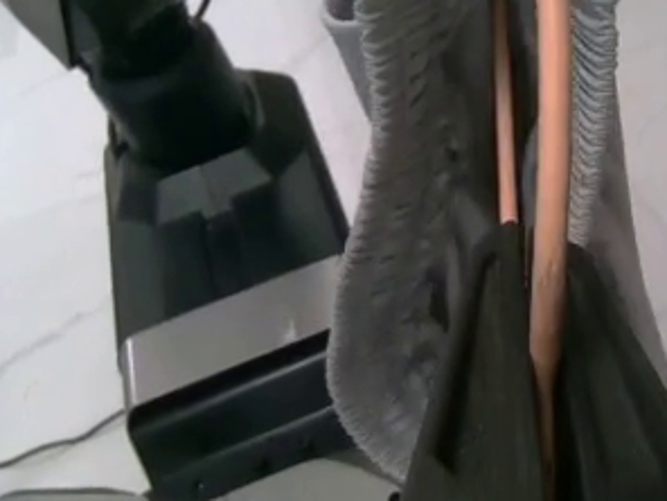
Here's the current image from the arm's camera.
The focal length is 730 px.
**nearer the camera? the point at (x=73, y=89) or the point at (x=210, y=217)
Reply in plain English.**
Between the point at (x=73, y=89) and the point at (x=210, y=217), the one more in the foreground is the point at (x=210, y=217).

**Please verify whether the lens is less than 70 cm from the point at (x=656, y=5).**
No

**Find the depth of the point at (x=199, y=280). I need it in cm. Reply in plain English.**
The point at (x=199, y=280) appears at a camera distance of 47 cm.

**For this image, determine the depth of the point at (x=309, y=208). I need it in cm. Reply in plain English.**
The point at (x=309, y=208) is at a depth of 49 cm.

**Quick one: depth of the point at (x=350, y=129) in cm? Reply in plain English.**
Measured from the camera, the point at (x=350, y=129) is 161 cm away.

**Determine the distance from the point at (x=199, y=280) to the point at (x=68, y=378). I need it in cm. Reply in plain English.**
The point at (x=199, y=280) and the point at (x=68, y=378) are 99 cm apart.

